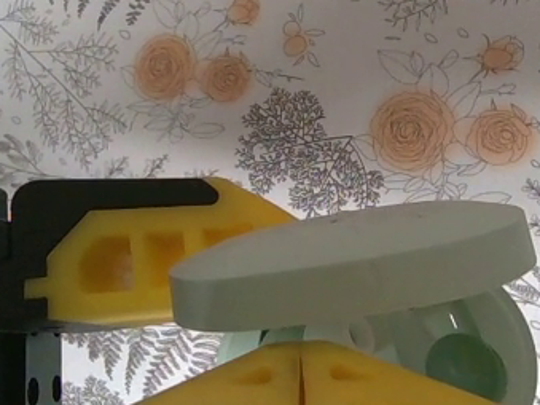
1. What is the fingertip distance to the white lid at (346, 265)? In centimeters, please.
2.0 centimeters.
